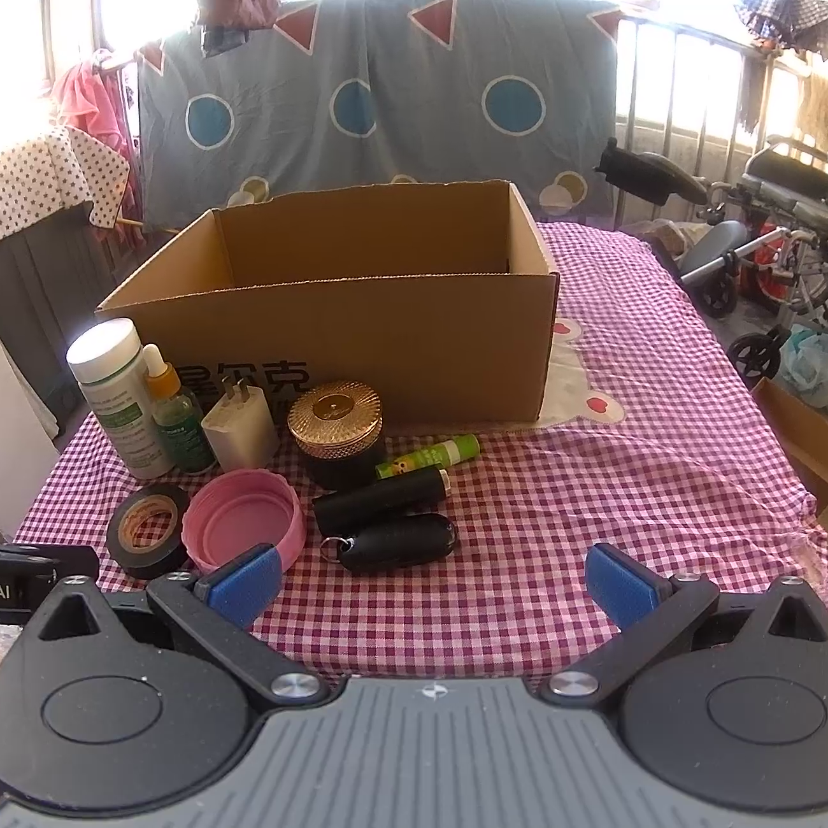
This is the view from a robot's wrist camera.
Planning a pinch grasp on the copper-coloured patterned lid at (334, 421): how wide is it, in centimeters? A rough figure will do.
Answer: Best guess: 5 centimeters.
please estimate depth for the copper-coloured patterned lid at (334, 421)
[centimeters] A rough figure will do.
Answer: That's 26 centimeters.
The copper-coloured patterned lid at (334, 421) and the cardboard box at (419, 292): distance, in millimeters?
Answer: That's roughly 86 millimeters.
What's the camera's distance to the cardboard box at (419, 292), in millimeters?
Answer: The cardboard box at (419, 292) sits about 252 millimeters away.
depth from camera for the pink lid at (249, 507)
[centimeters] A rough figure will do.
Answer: Around 27 centimeters.
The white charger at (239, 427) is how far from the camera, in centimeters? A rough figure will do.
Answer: Around 26 centimeters.
